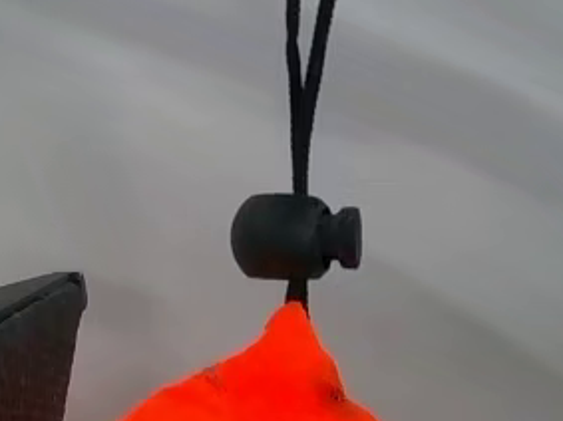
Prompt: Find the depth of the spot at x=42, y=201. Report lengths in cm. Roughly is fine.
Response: Approximately 19 cm.

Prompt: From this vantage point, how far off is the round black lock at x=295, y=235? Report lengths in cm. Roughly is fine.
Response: Approximately 12 cm.

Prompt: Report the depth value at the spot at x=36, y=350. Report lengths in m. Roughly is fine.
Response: Approximately 0.09 m.

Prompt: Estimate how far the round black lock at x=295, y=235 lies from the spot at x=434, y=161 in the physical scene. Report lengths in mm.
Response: Approximately 167 mm.

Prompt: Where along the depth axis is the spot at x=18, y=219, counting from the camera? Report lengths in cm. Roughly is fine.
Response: Approximately 18 cm.

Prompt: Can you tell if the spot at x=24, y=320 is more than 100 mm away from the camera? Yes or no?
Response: No.

